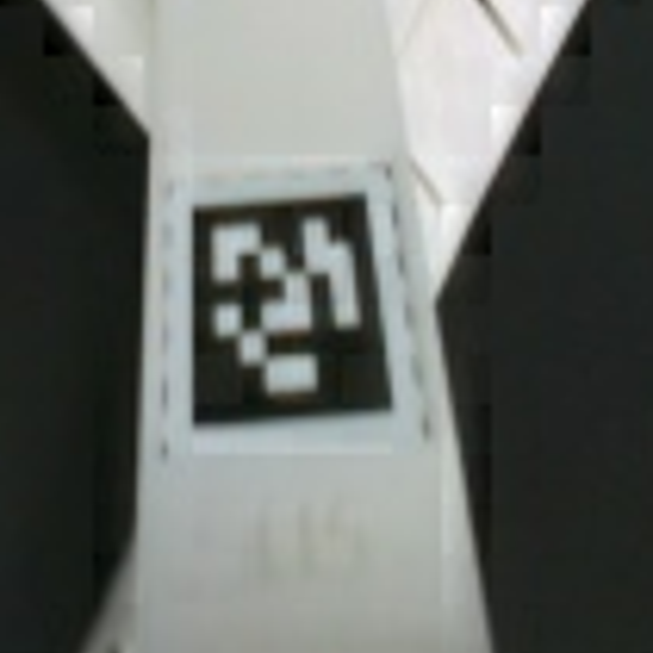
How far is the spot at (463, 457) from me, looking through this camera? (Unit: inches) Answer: approximately 8.4 in
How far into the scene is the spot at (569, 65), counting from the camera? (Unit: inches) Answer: approximately 7.8 in
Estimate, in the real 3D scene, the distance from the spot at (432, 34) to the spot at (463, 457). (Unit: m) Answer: approximately 0.065 m
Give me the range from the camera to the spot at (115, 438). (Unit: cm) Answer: approximately 20.7 cm
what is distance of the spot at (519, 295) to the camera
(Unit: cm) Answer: approximately 20.7 cm
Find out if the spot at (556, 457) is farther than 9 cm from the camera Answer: yes
